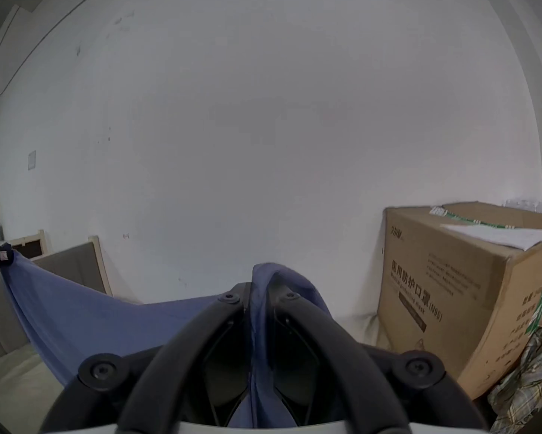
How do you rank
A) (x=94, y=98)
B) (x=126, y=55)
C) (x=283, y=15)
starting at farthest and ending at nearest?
(x=94, y=98) > (x=126, y=55) > (x=283, y=15)

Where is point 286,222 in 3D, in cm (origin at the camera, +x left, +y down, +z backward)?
(-5.1, 1.7, -69.4)

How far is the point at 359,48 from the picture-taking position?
1.744 feet

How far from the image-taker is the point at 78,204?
79.9 centimetres

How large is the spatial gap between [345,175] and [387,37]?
1.833 feet

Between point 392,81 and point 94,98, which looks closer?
point 392,81

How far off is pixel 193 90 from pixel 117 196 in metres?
0.55

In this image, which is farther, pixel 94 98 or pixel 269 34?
pixel 94 98

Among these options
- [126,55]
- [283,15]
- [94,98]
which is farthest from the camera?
[94,98]

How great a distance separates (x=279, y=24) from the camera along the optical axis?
0.54 meters

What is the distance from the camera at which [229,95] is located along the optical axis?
2.031 feet

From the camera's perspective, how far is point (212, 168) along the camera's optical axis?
0.68 meters

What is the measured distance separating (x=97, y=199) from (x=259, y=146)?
2.627ft

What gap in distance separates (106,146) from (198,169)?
0.49m

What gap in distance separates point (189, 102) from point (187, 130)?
0.10m

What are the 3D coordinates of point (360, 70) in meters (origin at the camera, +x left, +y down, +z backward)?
(-0.309, -0.479, -0.553)

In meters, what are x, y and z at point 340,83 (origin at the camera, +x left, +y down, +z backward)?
(-0.232, -0.428, -0.574)

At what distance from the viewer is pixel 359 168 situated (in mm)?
629

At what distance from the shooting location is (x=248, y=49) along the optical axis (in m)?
0.57

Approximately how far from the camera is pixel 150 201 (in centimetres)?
73.8

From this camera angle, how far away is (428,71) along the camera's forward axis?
20.28 inches

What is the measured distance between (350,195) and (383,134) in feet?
0.75

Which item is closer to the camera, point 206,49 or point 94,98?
point 206,49
